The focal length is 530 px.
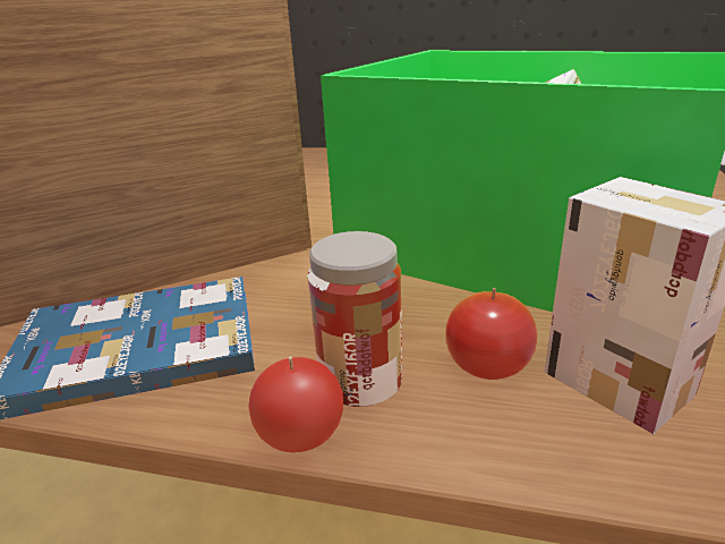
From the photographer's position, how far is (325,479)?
36.6cm

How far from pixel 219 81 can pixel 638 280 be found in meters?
0.451

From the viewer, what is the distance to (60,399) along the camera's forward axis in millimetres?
437

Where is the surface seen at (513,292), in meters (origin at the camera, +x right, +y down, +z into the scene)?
(0.159, 0.022, 0.550)

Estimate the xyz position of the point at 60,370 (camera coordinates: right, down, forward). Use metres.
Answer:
(-0.260, 0.084, 0.452)

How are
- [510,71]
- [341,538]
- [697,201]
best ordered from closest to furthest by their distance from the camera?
[697,201]
[510,71]
[341,538]

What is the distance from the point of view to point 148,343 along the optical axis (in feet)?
1.577

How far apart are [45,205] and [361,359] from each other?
375 mm

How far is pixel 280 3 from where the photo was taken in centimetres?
56.1

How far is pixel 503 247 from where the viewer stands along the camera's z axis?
535mm

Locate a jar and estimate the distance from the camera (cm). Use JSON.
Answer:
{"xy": [358, 314], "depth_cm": 37.7}

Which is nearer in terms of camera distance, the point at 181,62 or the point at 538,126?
the point at 538,126

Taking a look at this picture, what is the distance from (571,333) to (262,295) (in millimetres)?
332

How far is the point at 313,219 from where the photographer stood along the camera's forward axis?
0.792 meters

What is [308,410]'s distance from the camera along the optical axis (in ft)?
1.159

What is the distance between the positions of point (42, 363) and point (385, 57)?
0.844 metres

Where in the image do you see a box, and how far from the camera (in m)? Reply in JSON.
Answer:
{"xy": [638, 297], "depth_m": 0.359}

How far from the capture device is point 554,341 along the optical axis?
0.431 m

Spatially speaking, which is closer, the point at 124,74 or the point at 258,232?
the point at 124,74
